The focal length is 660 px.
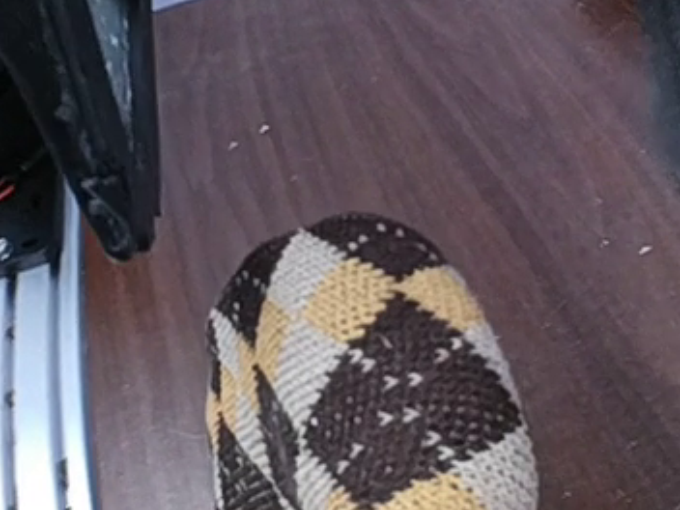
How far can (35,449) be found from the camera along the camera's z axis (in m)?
0.289

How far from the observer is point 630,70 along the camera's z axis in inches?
15.37

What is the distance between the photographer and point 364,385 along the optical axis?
3.39 inches

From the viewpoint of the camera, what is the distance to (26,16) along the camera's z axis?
6.8cm

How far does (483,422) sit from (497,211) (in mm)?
269

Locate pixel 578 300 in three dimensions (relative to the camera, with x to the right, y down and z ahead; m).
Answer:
(0.113, 0.022, 0.296)

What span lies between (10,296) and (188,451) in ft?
0.511

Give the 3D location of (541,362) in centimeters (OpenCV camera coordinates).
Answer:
(8.9, 4.9, 28.0)

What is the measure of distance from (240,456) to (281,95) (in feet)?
1.086

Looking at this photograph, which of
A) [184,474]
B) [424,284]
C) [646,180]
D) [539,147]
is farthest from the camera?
[539,147]

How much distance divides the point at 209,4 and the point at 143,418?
35.6 centimetres

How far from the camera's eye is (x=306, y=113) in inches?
15.98

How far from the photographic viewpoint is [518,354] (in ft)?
0.934

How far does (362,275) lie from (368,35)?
38.5cm

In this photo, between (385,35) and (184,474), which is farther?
(385,35)

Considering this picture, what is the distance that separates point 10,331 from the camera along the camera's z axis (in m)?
0.337

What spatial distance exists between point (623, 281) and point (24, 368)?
0.309 m

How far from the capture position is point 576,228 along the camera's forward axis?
32.1cm

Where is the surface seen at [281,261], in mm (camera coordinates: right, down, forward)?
(-10, 1, 110)

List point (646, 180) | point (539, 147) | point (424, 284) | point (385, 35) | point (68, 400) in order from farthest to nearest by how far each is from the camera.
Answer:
point (385, 35) → point (539, 147) → point (646, 180) → point (68, 400) → point (424, 284)

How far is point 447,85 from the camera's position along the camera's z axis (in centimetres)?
40.2

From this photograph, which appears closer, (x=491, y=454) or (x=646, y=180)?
(x=491, y=454)

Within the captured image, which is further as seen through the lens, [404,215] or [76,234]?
[76,234]
